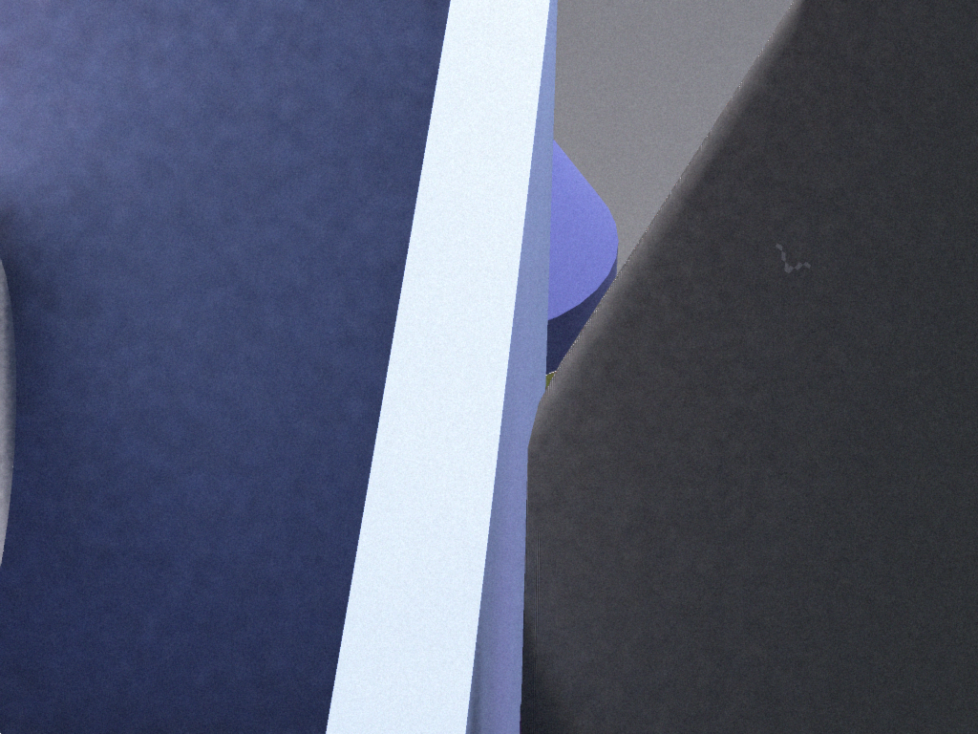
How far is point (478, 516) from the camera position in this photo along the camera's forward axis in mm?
268

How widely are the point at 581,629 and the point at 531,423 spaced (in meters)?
0.13

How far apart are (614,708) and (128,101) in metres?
0.17

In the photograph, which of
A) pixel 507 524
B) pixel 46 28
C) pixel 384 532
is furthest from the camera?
pixel 46 28

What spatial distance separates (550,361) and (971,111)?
239mm

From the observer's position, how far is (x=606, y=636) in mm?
233

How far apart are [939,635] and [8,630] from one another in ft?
0.85

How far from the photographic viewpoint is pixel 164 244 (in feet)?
1.28

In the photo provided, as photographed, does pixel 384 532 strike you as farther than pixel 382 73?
No

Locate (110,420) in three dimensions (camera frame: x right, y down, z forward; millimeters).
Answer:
(-60, 8, 414)

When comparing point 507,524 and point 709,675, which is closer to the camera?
point 709,675

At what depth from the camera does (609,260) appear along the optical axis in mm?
448

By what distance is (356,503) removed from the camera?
1.381 feet

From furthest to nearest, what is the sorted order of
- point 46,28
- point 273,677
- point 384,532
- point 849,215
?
point 273,677, point 46,28, point 384,532, point 849,215

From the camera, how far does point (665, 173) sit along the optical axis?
2180mm

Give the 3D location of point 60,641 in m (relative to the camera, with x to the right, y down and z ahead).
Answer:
(-0.073, 0.047, 0.447)

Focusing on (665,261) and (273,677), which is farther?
(273,677)

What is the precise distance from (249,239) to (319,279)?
0.040ft

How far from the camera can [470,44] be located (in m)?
0.34

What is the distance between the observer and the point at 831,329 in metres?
0.21

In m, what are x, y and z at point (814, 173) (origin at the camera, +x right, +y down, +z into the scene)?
(0.026, -0.016, 0.214)

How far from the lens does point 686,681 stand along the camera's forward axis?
22.8 centimetres

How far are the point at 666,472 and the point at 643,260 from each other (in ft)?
0.07
